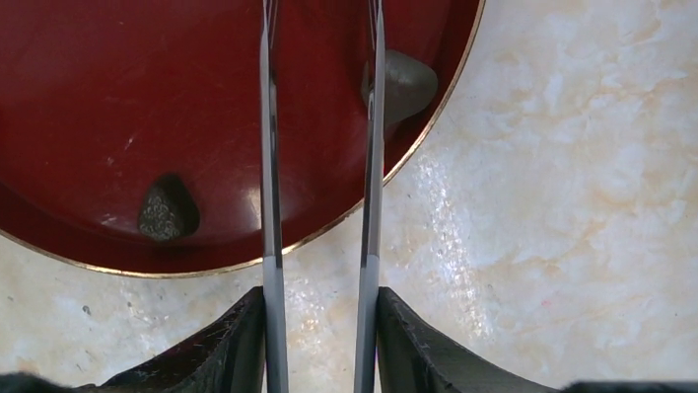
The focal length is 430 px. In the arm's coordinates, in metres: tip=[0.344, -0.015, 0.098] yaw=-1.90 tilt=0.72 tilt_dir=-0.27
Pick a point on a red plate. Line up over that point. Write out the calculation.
Red plate: pixel (108, 85)
Where the gripper would land: (333, 254)
Error right in the picture ≈ -0.113 m
Error up in the picture ≈ 0.087 m
Picture right, in the arm's axes = (cos(yaw), sin(yaw)) = (cos(-1.90), sin(-1.90)) = (-0.323, -0.946)
Picture up, in the arm's axes = (-sin(yaw), cos(yaw)) = (0.946, -0.323)
Move = error right × picture right + error up × picture up = -0.113 × (-0.323, -0.946) + 0.087 × (0.946, -0.323) = (0.119, 0.079) m
New position = tip + move = (0.344, -0.015) + (0.119, 0.079) = (0.463, 0.064) m
Length of the move = √(0.119² + 0.079²) = 0.143 m
Lined up before moving (within 0.02 m)? 0.143 ≥ 0.02, so no
